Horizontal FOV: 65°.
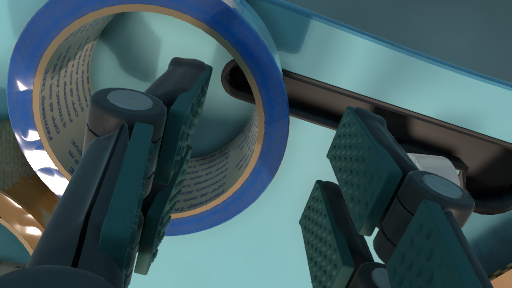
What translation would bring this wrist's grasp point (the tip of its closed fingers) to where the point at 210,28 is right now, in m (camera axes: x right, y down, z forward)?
(-0.015, -0.046, -0.002)

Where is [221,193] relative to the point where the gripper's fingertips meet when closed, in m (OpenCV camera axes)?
(-0.014, 0.010, 0.026)

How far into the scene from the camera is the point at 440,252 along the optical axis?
0.071m

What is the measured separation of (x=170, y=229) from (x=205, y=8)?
0.282 ft

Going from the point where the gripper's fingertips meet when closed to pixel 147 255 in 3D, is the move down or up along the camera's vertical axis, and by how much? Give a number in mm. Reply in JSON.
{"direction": "down", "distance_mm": 20}

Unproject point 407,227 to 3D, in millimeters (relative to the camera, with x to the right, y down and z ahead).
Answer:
(34, 19, 90)

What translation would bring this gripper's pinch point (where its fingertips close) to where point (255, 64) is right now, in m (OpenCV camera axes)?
(-0.001, -0.036, 0.003)

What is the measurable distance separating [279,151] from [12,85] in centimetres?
9.4

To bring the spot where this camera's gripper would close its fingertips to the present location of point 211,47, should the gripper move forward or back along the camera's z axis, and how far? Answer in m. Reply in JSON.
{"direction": "forward", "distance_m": 0.047}

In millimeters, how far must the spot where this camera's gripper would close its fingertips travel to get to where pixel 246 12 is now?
58

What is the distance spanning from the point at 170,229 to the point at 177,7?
85mm

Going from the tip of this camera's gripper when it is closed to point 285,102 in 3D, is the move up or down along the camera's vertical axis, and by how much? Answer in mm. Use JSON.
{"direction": "up", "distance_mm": 24}

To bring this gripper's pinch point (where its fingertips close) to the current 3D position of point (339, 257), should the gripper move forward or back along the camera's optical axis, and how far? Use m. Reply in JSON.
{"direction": "back", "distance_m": 0.017}

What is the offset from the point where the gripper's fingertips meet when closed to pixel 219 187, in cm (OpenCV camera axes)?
(-1.6, 0.8, 3.3)

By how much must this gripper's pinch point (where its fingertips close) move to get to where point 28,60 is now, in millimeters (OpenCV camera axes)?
(-75, -37, 3)

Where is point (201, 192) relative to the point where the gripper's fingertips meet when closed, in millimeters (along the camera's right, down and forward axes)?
(-24, 11, 37)

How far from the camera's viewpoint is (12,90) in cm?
13.6

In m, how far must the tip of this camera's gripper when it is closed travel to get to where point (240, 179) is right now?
0.023

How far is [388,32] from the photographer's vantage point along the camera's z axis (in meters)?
0.427

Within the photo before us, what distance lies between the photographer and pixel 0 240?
0.725 ft
